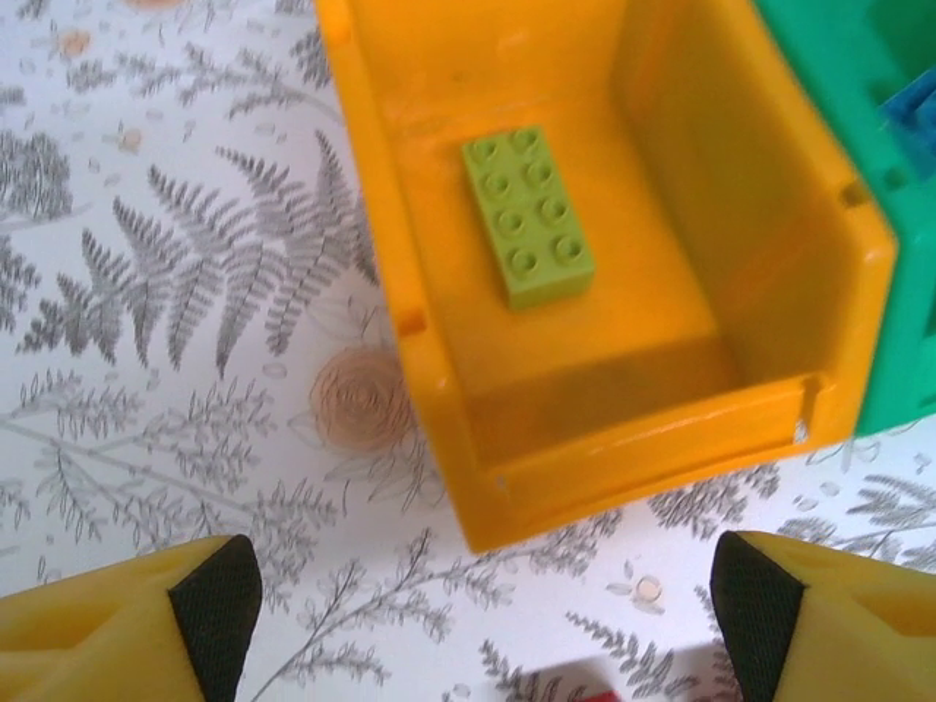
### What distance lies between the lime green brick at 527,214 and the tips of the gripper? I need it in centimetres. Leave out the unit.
13.9

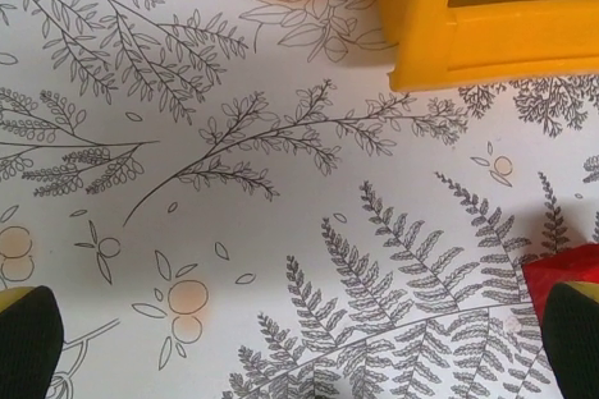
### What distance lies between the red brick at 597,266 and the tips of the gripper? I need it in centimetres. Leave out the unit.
11.7

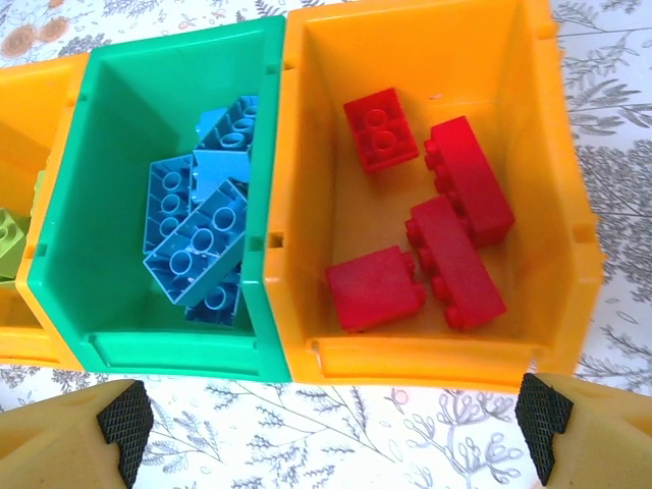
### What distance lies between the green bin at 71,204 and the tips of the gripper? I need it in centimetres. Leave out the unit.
18.1

